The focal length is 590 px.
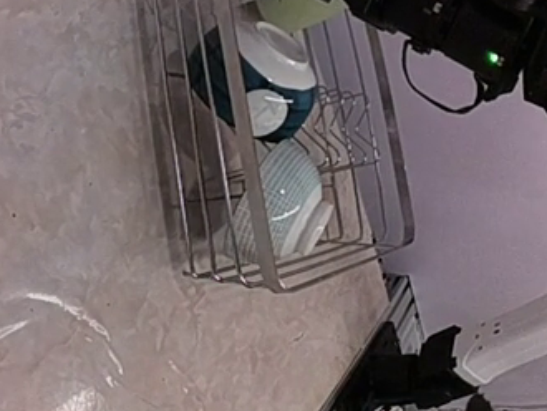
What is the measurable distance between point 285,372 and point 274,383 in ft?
0.09

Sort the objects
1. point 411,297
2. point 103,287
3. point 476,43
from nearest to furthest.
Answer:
point 476,43 < point 103,287 < point 411,297

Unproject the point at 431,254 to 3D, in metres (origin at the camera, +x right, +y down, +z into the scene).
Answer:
(0.248, 0.078, 0.896)

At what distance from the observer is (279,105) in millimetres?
452

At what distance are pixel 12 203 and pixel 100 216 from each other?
0.08m

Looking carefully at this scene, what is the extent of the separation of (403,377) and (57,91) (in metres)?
0.55

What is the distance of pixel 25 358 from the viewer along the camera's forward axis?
354 millimetres

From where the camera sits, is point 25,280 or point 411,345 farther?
point 411,345

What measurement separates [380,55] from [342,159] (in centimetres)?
15.5

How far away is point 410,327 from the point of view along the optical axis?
90.8 centimetres

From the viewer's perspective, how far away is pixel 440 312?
3.036 ft

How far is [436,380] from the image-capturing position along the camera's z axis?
687 mm

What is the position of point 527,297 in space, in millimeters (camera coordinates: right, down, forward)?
(392, 146, 842)

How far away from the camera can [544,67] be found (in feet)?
1.24

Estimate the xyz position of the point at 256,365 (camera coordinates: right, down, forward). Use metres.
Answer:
(-0.016, 0.158, 0.565)

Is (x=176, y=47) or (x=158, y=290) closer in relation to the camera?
(x=158, y=290)

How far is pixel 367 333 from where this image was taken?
78.6cm

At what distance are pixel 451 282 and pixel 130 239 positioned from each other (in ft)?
1.98

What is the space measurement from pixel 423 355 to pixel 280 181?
38.4 cm

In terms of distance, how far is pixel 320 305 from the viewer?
2.263 feet

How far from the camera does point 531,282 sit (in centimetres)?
83.1

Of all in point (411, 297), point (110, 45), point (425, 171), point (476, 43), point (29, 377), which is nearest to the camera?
point (29, 377)

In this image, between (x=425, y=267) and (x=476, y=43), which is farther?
(x=425, y=267)
